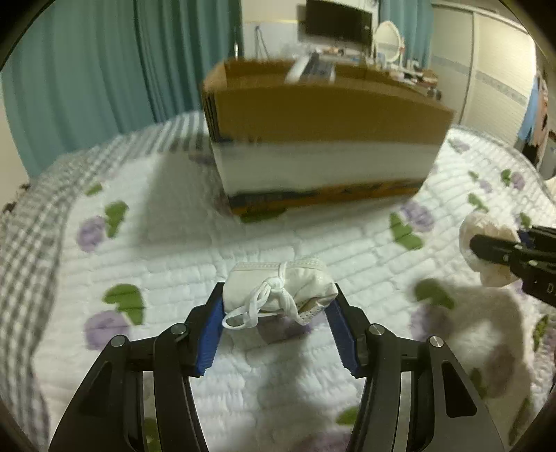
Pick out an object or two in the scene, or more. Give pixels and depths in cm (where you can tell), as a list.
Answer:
- cardboard box (323, 136): 14.2 cm
- white folded face mask (278, 286): 10.3 cm
- cloth (472, 260)

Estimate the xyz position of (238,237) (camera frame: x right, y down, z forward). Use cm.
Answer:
(-3.2, 0.3, 17.9)

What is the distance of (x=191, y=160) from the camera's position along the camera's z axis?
0.22 metres

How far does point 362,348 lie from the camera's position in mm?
66

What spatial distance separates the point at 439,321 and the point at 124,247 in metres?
0.28

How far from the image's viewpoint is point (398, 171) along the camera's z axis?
18.6 centimetres

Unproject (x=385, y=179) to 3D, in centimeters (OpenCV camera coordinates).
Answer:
(11.0, -5.4, 19.2)

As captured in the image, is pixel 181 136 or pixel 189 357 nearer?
pixel 189 357

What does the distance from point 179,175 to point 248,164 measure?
102 millimetres

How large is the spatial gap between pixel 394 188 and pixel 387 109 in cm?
10.0

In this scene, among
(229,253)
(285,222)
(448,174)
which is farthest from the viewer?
(448,174)

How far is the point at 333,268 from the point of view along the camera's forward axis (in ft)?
0.55

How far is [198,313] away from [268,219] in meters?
0.12

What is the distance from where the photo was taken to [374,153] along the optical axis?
162 mm

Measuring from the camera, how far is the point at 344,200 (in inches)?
8.14

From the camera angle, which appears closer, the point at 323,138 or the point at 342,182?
the point at 323,138

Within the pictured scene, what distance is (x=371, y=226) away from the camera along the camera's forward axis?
19.2cm

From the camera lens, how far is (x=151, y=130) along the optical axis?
0.34m
